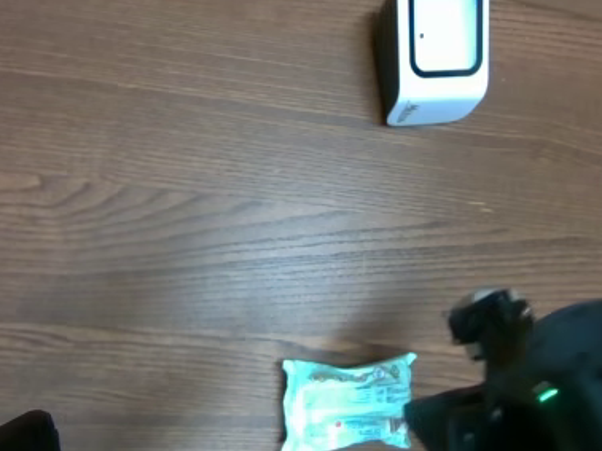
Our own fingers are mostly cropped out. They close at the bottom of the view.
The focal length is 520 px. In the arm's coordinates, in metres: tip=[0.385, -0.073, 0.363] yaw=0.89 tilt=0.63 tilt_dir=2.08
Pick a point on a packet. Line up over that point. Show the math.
Packet: at (344, 402)
Spot straight below the gripper: (210, 348)
Offset right in the image ≈ 0.113 m
Offset up in the image ≈ -0.046 m
Image right, in the arm's axes = (cos(yaw), sin(yaw)) = (cos(0.89), sin(0.89)) = (0.629, 0.777)
Image up, in the arm's axes = (-sin(yaw), cos(yaw)) = (-0.777, 0.629)
Move = offset right × image right + offset up × image up = 0.113 × (0.629, 0.777) + (-0.046) × (-0.777, 0.629) = (0.107, 0.059) m
New position = tip + move = (0.385, -0.073) + (0.107, 0.059) = (0.492, -0.014) m
Length of the move = √(0.107² + 0.059²) = 0.122 m
Lined up before moving (within 0.02 m)? 0.122 ≥ 0.02, so no
